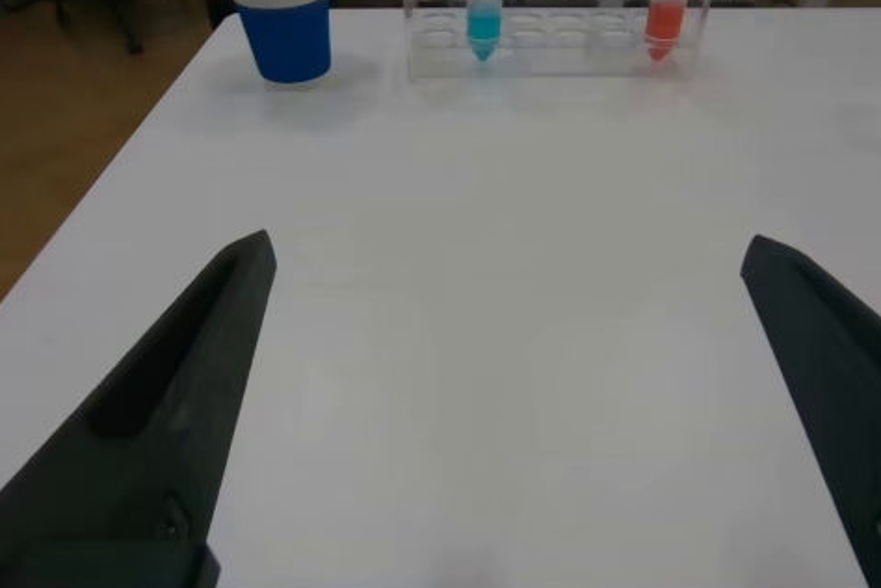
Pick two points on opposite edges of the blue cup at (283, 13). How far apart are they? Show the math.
True span ≈ 6.5 cm
Edges: (239, 15), (327, 13)
Span in the image = sqrt((327 - 239)^2 + (15 - 13)^2) = 88 px
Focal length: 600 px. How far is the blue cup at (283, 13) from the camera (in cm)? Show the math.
Depth = focal length * true span / span in the image = 600 * 6.5 / 88 = 44.3 cm
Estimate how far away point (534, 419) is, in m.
0.265
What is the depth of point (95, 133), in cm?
184.7
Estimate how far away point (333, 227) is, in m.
0.361
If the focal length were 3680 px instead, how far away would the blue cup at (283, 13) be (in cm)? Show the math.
Depth = focal length * true span / span in the image = 3680 * 6.5 / 88 = 271.8 cm
